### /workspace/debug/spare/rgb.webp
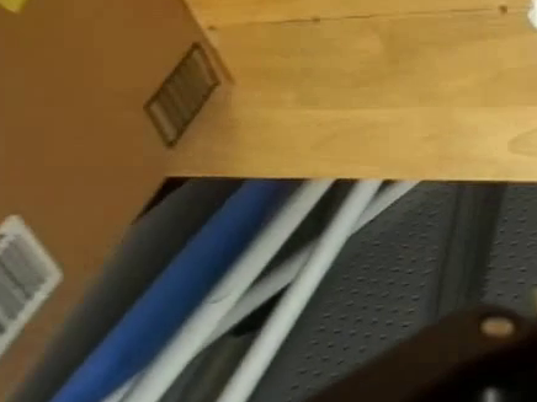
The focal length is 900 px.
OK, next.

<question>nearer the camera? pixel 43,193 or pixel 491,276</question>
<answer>pixel 43,193</answer>
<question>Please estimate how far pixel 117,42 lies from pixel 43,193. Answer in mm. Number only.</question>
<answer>115</answer>
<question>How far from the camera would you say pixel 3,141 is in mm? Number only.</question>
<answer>540</answer>
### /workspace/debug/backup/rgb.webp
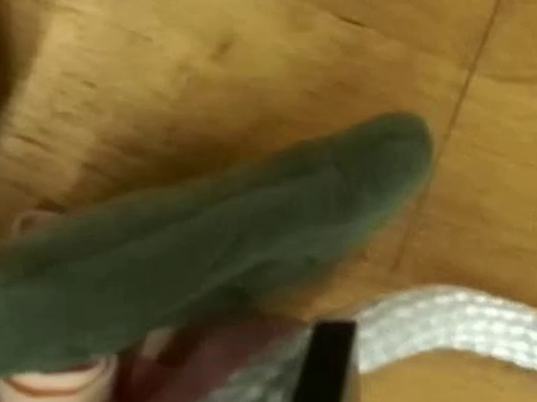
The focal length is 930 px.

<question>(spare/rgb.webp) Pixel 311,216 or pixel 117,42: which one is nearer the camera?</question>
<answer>pixel 117,42</answer>
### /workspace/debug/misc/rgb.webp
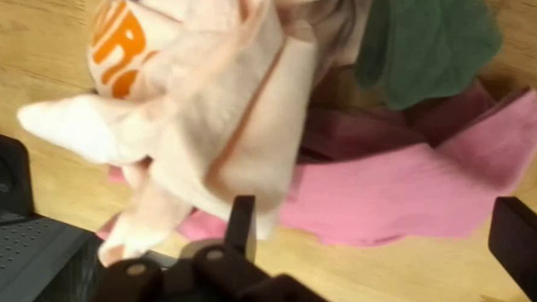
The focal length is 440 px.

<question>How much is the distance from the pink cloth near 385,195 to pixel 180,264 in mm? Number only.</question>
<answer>162</answer>
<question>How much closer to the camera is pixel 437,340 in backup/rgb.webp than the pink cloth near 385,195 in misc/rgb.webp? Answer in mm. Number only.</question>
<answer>53</answer>
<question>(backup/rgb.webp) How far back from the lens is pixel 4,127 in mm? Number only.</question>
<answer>192</answer>
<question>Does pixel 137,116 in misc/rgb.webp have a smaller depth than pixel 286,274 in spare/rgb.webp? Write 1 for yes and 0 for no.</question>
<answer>1</answer>
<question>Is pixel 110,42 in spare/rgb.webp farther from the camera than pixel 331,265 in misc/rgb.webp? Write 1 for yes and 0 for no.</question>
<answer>1</answer>
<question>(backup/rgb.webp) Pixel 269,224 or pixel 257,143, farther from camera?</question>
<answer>pixel 257,143</answer>
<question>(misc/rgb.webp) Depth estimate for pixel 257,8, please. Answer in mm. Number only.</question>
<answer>206</answer>
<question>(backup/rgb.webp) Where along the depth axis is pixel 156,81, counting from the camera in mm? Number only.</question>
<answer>192</answer>
